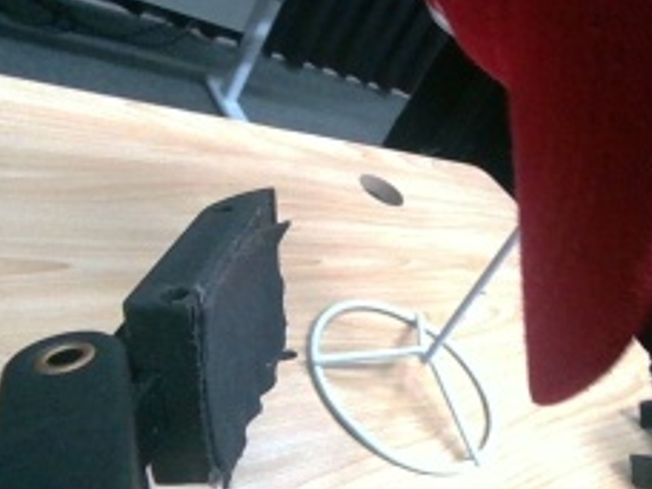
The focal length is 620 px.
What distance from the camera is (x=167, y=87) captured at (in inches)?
74.01

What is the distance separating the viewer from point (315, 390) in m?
0.360

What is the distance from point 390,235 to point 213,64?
176.9 cm

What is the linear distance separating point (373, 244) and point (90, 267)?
23.2cm

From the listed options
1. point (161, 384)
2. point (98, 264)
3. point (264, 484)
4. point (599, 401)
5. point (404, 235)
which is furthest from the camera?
point (404, 235)

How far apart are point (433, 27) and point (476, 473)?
8.224 feet

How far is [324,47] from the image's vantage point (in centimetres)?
249.1

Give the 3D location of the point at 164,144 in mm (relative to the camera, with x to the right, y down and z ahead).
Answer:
(-121, -77, 489)

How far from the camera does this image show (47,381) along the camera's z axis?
69 mm

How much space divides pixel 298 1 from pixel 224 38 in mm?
310

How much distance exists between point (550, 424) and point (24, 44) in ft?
5.622

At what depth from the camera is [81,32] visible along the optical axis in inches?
74.77

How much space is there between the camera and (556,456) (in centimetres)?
41.2

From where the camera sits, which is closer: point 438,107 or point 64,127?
point 64,127

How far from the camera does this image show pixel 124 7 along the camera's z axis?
2098 mm

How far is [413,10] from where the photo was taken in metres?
2.505

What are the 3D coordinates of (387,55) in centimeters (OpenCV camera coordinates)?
(26.9, -81.3, 262.6)

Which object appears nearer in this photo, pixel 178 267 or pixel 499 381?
pixel 178 267

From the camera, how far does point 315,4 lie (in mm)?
2339

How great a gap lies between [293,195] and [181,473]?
44.4 cm

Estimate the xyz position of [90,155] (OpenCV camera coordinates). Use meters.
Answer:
(-0.156, -0.060, 0.435)

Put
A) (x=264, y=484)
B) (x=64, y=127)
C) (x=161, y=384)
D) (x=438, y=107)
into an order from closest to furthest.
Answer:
(x=161, y=384) < (x=264, y=484) < (x=64, y=127) < (x=438, y=107)

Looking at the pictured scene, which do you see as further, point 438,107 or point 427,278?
point 438,107
